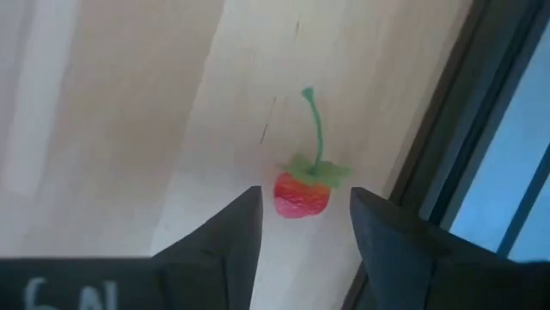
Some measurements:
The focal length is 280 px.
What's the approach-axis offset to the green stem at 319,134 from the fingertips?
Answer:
0.027 m more.
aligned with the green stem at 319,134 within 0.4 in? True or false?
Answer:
False.
